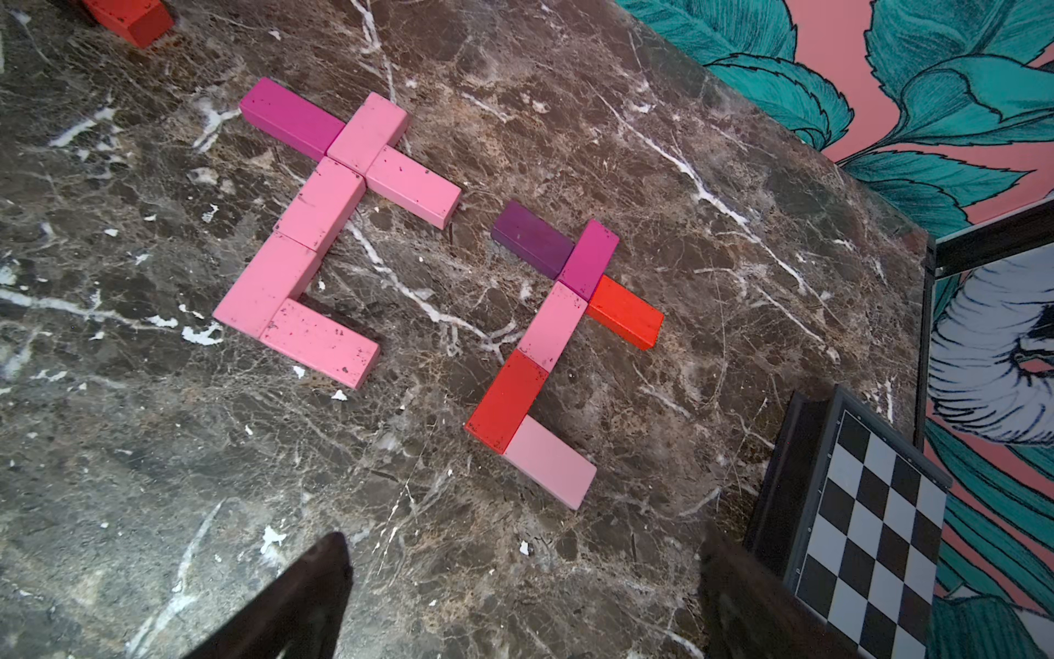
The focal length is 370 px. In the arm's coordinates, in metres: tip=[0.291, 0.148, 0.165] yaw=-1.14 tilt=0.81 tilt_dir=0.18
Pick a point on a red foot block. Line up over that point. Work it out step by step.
Red foot block: pixel (495, 419)
Going straight down, the gripper lands at: (463, 500)
Offset right in the image ~ 0.016 m
Offset up in the image ~ 0.048 m
Image right, in the arm's axes = (cos(yaw), sin(yaw)) = (cos(-1.14), sin(-1.14)) = (0.418, -0.909)
Image up, in the arm's axes = (-sin(yaw), cos(yaw)) = (0.909, 0.418)
Move = offset right * image right + offset up * image up = 0.016 * (0.418, -0.909) + 0.048 * (0.909, 0.418) = (0.050, 0.006) m
Goal = tip + move = (0.291, 0.148) + (0.050, 0.006) = (0.341, 0.154) m
Distance to move = sqrt(0.050**2 + 0.006**2) = 0.050 m
Already lined up (within 0.02 m)? 0.050 >= 0.02, so no
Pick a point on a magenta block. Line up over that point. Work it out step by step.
Magenta block: pixel (276, 111)
Going straight down, the gripper lands at: (463, 500)
Offset right in the image ~ -0.143 m
Offset up in the image ~ 0.232 m
Image right, in the arm's axes = (cos(yaw), sin(yaw)) = (cos(-1.14), sin(-1.14)) = (0.418, -0.909)
Image up, in the arm's axes = (-sin(yaw), cos(yaw)) = (0.909, 0.418)
Move = offset right * image right + offset up * image up = -0.143 * (0.418, -0.909) + 0.232 * (0.909, 0.418) = (0.151, 0.227) m
Goal = tip + move = (0.291, 0.148) + (0.151, 0.227) = (0.442, 0.375) m
Distance to move = sqrt(0.151**2 + 0.227**2) = 0.273 m
Already lined up (within 0.02 m)? 0.273 >= 0.02, so no
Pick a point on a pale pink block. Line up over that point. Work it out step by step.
Pale pink block: pixel (309, 337)
Going straight down, the gripper lands at: (463, 500)
Offset right in the image ~ -0.100 m
Offset up in the image ~ 0.088 m
Image right, in the arm's axes = (cos(yaw), sin(yaw)) = (cos(-1.14), sin(-1.14)) = (0.418, -0.909)
Image up, in the arm's axes = (-sin(yaw), cos(yaw)) = (0.909, 0.418)
Move = offset right * image right + offset up * image up = -0.100 * (0.418, -0.909) + 0.088 * (0.909, 0.418) = (0.038, 0.128) m
Goal = tip + move = (0.291, 0.148) + (0.038, 0.128) = (0.329, 0.276) m
Distance to move = sqrt(0.038**2 + 0.128**2) = 0.134 m
Already lined up (within 0.02 m)? 0.134 >= 0.02, so no
